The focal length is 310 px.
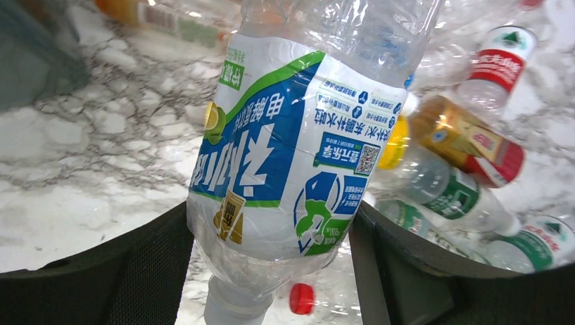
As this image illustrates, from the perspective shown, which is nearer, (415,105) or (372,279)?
(372,279)

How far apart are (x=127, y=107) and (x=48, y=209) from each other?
12.6cm

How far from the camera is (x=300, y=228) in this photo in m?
0.105

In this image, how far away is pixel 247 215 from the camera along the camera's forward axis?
3.94 inches

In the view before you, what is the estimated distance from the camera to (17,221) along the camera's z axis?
28.6cm

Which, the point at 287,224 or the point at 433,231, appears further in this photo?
the point at 433,231

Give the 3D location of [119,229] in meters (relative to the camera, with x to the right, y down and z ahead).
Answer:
(-0.174, 0.069, 0.311)

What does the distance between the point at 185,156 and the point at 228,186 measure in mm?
247

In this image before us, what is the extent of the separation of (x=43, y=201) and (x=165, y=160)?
0.119 metres

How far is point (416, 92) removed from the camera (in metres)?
0.421

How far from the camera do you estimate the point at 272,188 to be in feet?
0.322

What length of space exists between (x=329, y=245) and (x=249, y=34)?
0.081m

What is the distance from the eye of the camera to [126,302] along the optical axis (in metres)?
0.078

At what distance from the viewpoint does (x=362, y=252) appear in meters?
0.120

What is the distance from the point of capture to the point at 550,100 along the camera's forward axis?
49.8cm

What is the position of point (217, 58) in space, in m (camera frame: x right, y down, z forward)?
(-0.078, -0.116, 0.343)

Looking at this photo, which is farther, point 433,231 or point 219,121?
point 433,231

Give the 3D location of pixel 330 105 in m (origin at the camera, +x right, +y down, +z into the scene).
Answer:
(0.013, -0.018, 0.096)

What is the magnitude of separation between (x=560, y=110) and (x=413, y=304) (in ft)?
2.021

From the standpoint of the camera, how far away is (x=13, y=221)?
28.5 centimetres

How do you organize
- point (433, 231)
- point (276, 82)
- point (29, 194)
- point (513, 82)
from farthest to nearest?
point (513, 82), point (433, 231), point (29, 194), point (276, 82)

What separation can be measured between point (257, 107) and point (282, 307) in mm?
325

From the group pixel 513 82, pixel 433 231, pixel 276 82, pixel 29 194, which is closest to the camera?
pixel 276 82
